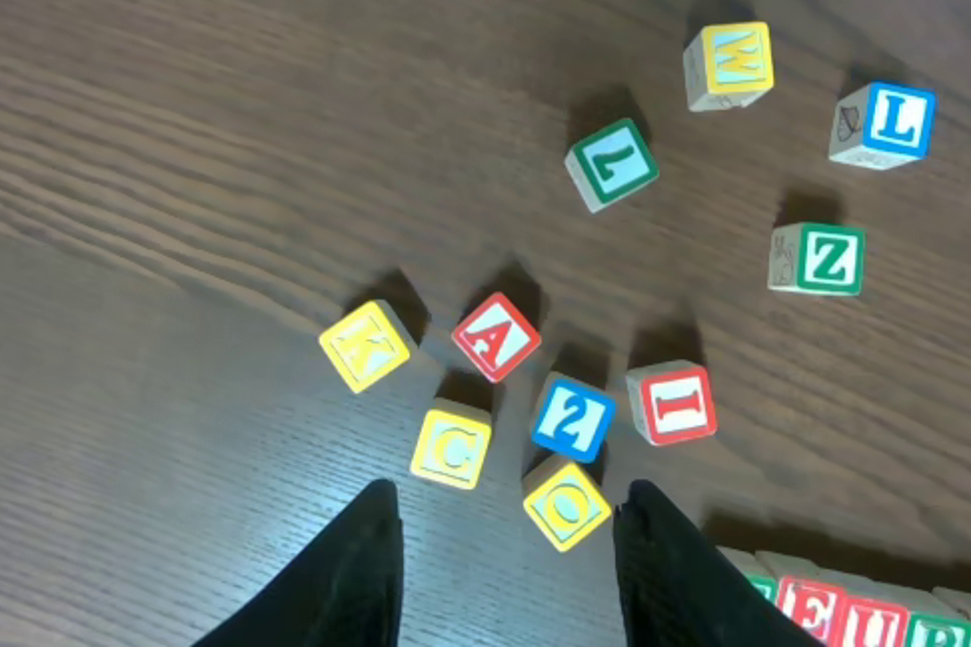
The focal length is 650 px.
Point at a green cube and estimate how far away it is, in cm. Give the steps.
Location: (612, 168)
Edge pixels: (596, 135), (627, 197)
Apparent size = √((627 − 596)² + (197 − 135)²) = 69 px
True size ≈ 3.1 cm
Distance from the camera = focal length × true size ÷ apparent size = 650 × 3.1 ÷ 69 = 29.2 cm
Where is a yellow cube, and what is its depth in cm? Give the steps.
Location: (568, 508)
Edge pixels: (536, 468), (589, 533)
Apparent size = √((589 − 536)² + (533 − 468)²) = 84 px
True size ≈ 3.6 cm
Distance from the camera = focal length × true size ÷ apparent size = 650 × 3.6 ÷ 84 = 27.9 cm
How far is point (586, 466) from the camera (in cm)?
31.5
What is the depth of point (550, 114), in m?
0.315
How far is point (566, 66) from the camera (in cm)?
31.6
